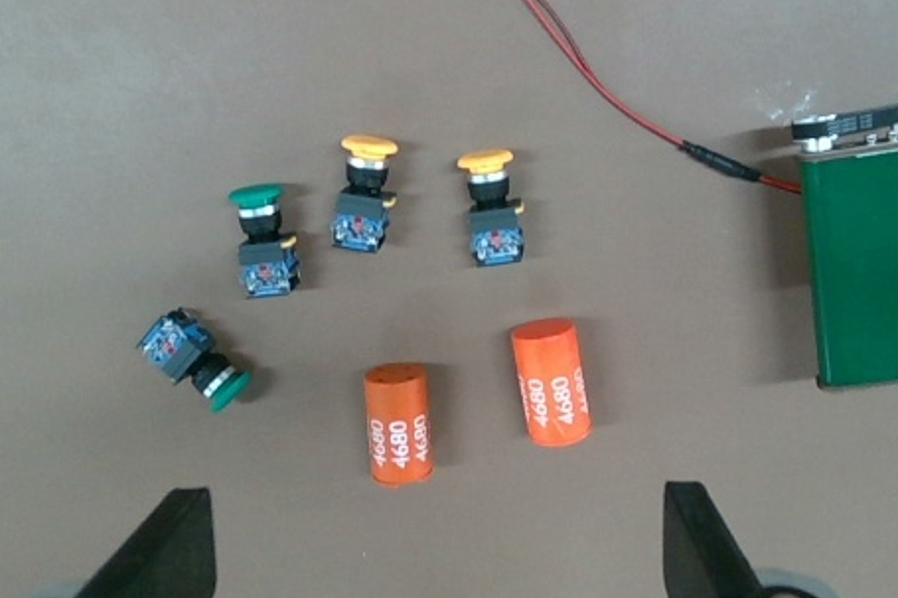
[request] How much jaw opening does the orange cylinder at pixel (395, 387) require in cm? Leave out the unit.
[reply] 4.2
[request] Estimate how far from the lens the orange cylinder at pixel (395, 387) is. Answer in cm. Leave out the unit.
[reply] 54.2
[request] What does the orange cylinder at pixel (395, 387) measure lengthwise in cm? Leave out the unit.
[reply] 8.7
